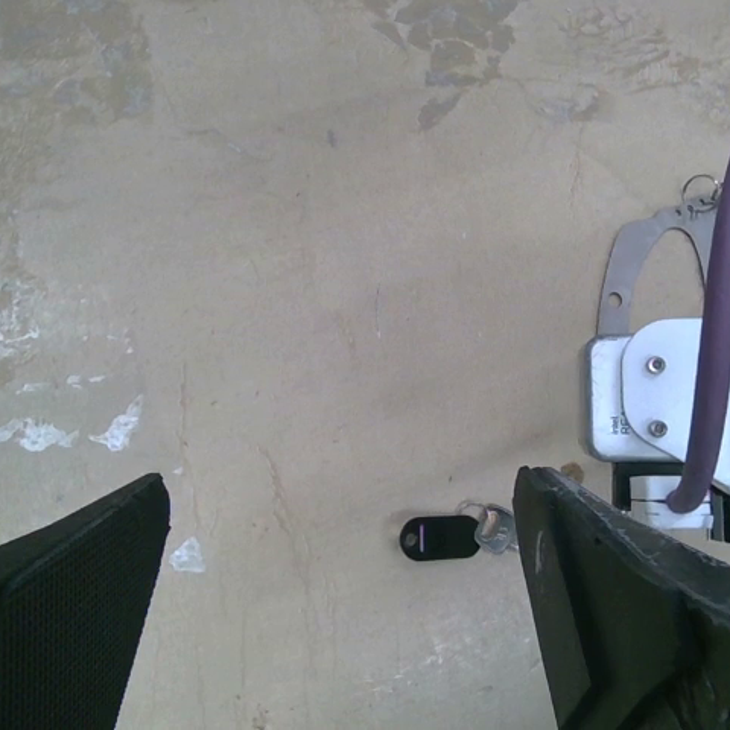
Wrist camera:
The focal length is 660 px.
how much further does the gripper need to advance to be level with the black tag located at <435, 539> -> 7.6 centimetres ahead.
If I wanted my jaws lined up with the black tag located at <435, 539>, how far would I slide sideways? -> My estimate is 3.3 centimetres right.
